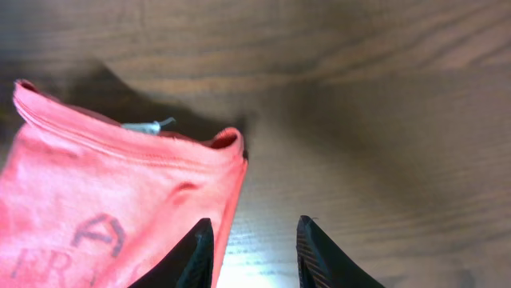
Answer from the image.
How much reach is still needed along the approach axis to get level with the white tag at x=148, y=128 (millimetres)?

111 millimetres or so.

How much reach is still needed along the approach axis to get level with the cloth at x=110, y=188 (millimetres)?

86 millimetres or so.

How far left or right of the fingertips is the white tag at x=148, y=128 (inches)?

Best guess: 3.2 inches left.

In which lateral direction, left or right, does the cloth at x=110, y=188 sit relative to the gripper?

Confirmed: left.

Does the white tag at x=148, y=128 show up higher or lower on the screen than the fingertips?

In the 2D image, the white tag at x=148, y=128 appears higher than the fingertips.

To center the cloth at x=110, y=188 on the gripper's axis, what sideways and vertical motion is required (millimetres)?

The gripper should go 105 millimetres left and 38 millimetres down.

